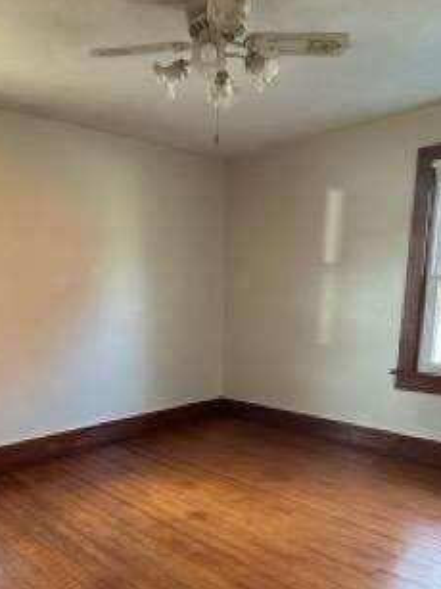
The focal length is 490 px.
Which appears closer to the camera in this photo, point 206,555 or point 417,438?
point 206,555

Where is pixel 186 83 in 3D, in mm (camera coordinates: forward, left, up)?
(3342, 231, 1200)

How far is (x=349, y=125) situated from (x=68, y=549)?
3737mm

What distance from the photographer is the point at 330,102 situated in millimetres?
3822

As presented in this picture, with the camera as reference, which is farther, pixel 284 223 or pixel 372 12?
pixel 284 223

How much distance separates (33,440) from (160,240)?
2.10 m

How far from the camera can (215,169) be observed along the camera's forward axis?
5158 millimetres

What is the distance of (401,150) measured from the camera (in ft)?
13.4

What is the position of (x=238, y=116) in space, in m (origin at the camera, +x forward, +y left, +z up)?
(3.99, -0.10, 1.21)

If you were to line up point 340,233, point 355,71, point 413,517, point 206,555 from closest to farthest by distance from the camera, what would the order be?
1. point 206,555
2. point 413,517
3. point 355,71
4. point 340,233

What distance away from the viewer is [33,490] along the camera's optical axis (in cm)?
302

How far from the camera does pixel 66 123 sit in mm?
3974

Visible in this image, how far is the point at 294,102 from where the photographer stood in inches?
148

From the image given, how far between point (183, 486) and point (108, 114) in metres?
2.69

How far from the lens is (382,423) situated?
399cm

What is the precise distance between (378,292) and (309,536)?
2187mm

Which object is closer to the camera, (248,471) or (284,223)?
(248,471)

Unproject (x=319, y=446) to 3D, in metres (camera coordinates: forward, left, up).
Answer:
(4.10, -0.84, -1.32)

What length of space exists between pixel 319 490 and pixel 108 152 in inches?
121

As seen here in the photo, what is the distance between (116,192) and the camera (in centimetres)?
429

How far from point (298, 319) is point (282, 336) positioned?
23cm

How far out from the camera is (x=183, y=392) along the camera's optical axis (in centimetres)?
481

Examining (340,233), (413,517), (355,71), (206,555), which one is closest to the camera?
(206,555)
